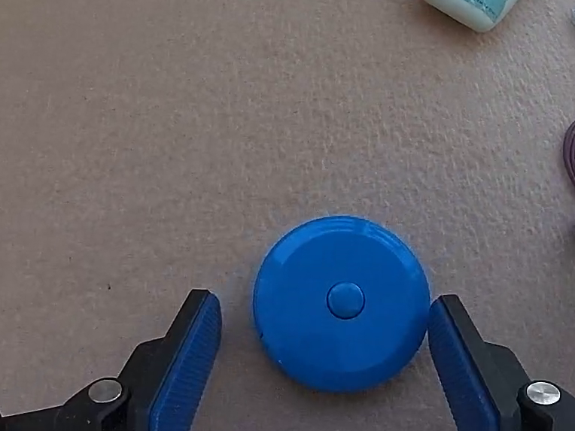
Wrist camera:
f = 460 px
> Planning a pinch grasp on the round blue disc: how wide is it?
Roughly 48 mm.
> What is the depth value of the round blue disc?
Its depth is about 117 mm.
